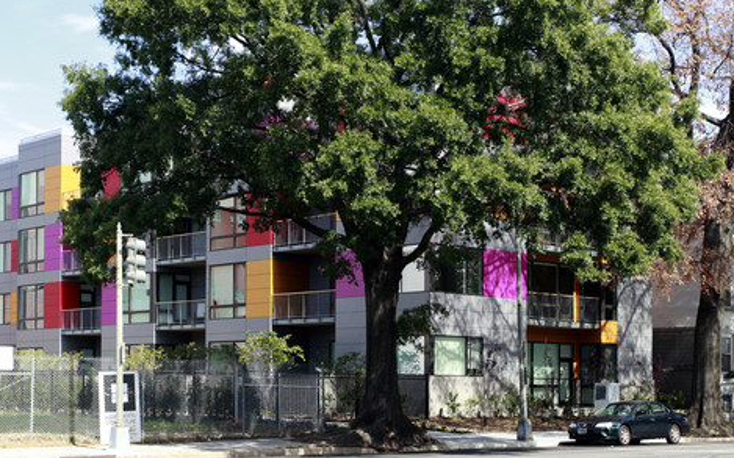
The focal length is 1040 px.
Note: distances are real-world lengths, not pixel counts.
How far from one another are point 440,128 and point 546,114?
3.60m

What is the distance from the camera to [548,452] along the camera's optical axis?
93.7 ft

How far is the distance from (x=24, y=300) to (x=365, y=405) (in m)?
35.8

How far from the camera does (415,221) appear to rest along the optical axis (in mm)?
27237

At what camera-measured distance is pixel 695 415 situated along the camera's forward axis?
3796 cm

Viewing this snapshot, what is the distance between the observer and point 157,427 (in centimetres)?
2959

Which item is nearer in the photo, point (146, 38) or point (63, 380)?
point (146, 38)

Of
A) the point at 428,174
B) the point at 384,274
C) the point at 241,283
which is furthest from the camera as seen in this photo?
the point at 241,283

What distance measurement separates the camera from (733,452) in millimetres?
27953

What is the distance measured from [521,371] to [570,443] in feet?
10.5

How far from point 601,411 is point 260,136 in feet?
48.9

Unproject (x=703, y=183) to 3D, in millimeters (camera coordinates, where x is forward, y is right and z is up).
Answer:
(34703, 11080, 1496)

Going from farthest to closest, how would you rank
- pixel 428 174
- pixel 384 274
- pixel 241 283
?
pixel 241 283
pixel 384 274
pixel 428 174

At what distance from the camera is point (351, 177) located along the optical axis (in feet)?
78.8

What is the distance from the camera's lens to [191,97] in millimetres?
26158

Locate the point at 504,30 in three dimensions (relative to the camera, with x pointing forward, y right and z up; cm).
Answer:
(2518, 331, 479)

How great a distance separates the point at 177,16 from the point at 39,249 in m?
36.3

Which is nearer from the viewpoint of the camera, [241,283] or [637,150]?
[637,150]

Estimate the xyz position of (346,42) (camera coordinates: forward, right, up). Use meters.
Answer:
(24.53, -0.48, 4.40)

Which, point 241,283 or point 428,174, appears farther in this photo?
point 241,283

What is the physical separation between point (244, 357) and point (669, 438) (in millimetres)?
14964

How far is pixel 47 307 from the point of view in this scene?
187ft

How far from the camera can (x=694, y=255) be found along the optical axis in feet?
134
